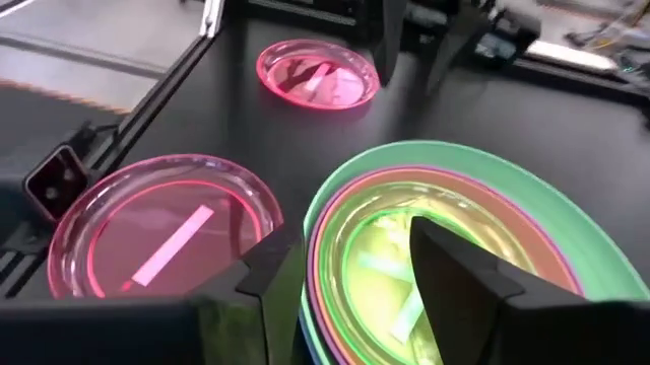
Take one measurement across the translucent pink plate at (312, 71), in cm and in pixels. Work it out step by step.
Actual size ~ 16.1 cm
Edges: (258, 60), (376, 89)
Size in the image = sqrt((376 - 258)**2 + (89 - 60)**2) = 122 px
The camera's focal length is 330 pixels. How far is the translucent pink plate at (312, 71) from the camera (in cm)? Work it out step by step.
Distance from the camera = focal length * actual size / size in the image = 330 * 16.1 / 122 = 43.5 cm
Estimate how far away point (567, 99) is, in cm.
52.1
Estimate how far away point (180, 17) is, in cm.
50.0
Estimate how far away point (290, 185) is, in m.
0.31
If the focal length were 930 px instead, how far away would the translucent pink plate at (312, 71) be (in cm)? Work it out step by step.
Distance from the camera = focal length * actual size / size in the image = 930 * 16.1 / 122 = 122.7 cm
